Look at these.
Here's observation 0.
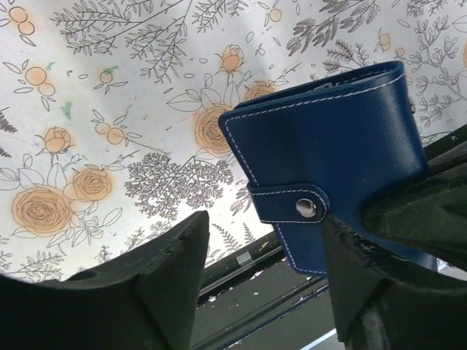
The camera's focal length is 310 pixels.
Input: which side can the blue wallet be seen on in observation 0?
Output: right
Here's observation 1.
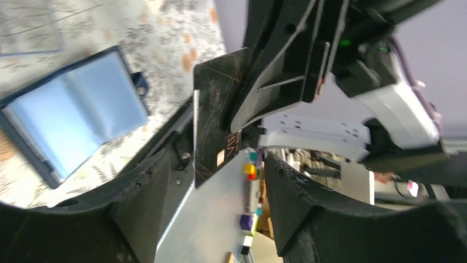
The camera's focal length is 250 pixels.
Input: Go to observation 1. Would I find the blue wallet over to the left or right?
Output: left
